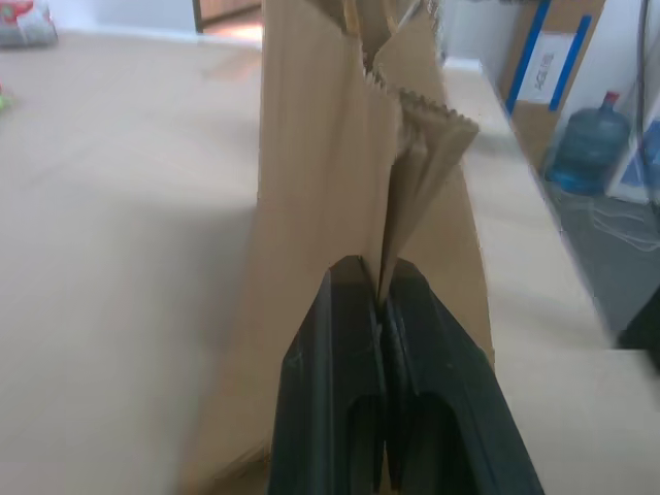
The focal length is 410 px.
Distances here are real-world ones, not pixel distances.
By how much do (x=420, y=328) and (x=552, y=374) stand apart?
161 millimetres

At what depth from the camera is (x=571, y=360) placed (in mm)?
198

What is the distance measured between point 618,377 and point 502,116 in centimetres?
40.3

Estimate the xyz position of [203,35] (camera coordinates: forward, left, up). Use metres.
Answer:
(0.809, 0.252, 0.427)

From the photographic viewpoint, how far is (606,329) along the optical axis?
0.711 feet

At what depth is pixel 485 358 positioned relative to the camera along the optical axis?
0.218ft

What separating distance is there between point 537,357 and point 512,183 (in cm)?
19.7

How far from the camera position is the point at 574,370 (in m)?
0.193

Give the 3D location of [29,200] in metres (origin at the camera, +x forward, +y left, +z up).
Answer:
(0.287, 0.214, 0.034)

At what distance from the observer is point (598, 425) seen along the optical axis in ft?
0.556

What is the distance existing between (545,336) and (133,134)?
1.252ft

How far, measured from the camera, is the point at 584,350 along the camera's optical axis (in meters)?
0.204

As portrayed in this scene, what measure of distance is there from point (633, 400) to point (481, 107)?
1.455 feet

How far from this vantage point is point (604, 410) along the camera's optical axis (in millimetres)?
175

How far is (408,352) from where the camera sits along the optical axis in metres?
0.063

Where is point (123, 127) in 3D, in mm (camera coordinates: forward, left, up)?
(400, 204, 120)

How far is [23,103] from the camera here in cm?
43.2
